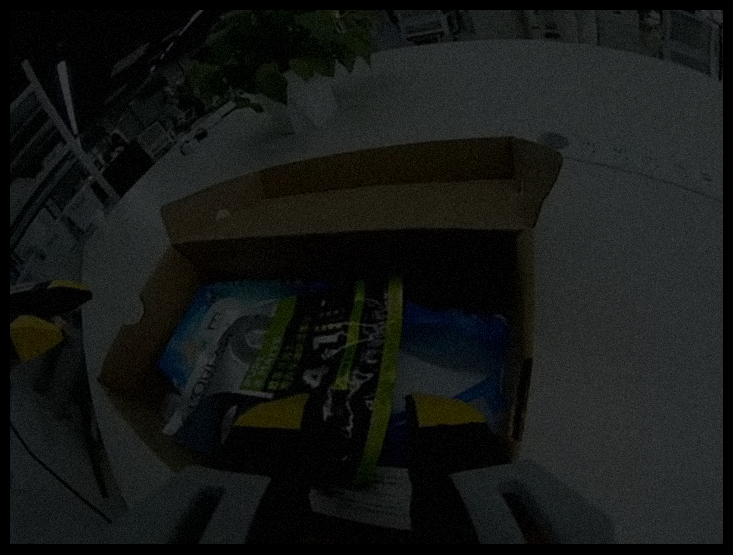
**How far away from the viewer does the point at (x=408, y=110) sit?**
It's roughly 438 millimeters from the lens.

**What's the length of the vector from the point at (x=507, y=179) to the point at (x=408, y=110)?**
It's about 273 millimeters.

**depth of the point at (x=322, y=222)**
Maybe 197 millimeters.

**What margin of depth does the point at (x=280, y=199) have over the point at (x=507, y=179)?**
Roughly 94 millimeters.

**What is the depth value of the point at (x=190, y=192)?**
I'd estimate 599 millimeters.

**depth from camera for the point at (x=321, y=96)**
Close to 519 millimeters.

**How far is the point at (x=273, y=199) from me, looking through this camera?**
346 millimeters from the camera.

